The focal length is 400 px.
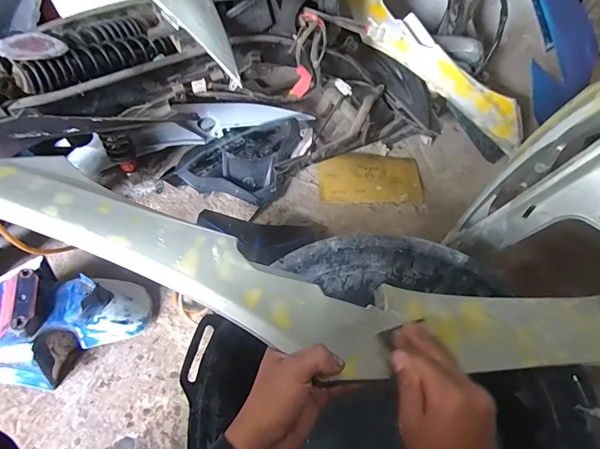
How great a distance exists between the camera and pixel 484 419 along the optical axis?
32.7 centimetres

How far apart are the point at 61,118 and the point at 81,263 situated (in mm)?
408

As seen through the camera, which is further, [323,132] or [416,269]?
[323,132]

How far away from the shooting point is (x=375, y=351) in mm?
390

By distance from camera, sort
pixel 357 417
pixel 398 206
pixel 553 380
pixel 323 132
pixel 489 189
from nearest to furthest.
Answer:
pixel 553 380 < pixel 357 417 < pixel 489 189 < pixel 398 206 < pixel 323 132

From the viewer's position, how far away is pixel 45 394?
67.0cm

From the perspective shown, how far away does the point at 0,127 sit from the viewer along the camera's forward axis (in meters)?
0.511

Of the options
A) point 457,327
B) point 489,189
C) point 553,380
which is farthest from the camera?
point 489,189

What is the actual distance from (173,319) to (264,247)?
0.224 meters

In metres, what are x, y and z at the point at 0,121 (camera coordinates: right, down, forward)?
(-0.409, -0.141, 0.510)

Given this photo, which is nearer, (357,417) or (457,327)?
(457,327)

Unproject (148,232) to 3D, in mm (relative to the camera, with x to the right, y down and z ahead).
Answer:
(-140, 8, 354)

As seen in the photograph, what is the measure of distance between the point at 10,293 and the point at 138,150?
0.437 m

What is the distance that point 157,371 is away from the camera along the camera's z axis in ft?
2.297

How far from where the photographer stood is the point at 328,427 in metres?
0.588

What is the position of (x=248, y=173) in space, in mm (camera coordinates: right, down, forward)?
(-119, -116, 889)

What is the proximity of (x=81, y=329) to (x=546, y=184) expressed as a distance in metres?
0.743

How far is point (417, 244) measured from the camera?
58.5 centimetres

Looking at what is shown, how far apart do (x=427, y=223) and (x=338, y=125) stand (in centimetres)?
36.1

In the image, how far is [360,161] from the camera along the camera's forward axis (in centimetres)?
94.8

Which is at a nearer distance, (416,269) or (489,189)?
(416,269)

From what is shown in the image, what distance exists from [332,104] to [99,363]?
0.768m

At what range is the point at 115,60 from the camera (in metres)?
0.584
